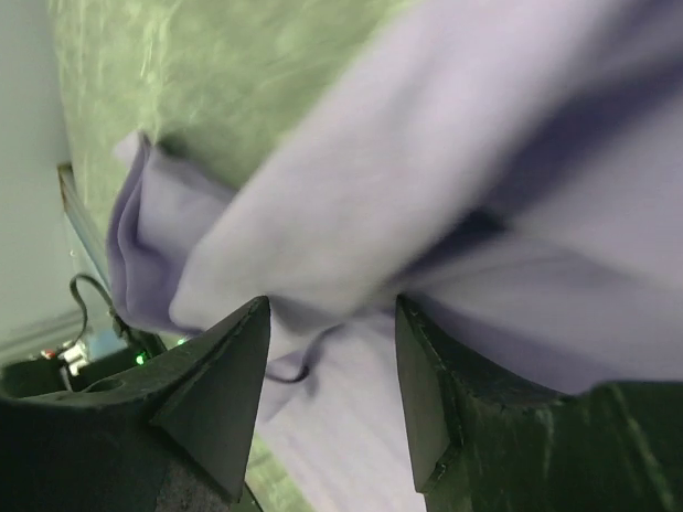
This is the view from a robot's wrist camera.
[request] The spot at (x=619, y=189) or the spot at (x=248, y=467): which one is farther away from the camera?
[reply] the spot at (x=248, y=467)
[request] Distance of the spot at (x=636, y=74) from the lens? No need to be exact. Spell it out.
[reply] eight centimetres
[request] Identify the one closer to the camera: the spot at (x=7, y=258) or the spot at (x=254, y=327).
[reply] the spot at (x=254, y=327)
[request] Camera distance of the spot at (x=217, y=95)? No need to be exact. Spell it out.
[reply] twenty-one centimetres
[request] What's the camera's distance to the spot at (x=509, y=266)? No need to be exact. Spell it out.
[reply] twelve centimetres
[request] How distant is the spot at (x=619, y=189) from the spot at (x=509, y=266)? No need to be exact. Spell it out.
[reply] three centimetres
